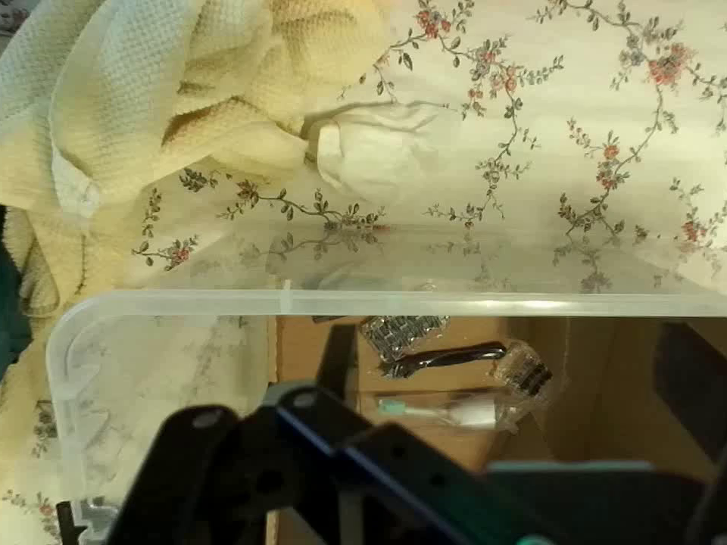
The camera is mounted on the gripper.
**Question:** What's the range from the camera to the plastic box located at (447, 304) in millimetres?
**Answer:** 279 mm

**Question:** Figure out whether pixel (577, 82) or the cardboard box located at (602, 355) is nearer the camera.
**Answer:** pixel (577, 82)

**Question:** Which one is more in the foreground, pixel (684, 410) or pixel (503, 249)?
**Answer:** pixel (684, 410)

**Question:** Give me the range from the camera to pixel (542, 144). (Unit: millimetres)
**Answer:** 532 mm

